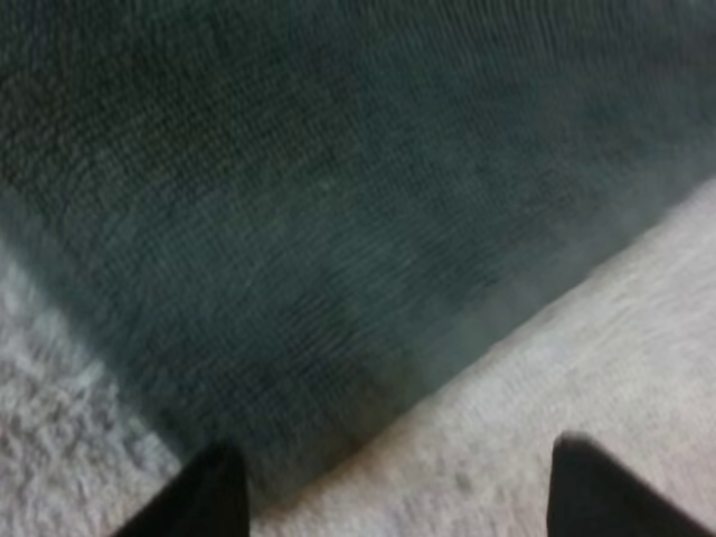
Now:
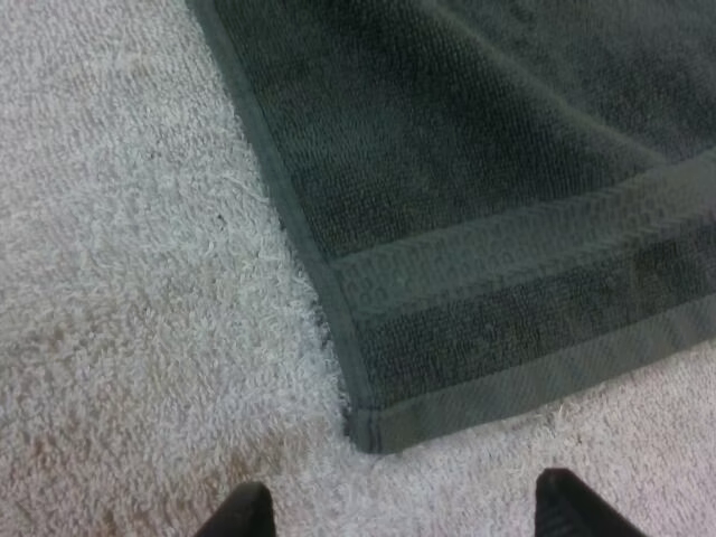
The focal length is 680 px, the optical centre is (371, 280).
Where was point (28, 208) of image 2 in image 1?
out of view
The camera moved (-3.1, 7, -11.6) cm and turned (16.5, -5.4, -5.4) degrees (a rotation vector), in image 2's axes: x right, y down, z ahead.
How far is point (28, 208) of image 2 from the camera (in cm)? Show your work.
Match in image 1: out of view, so can't triangulate
Depth by eye ≈ 19.7 cm
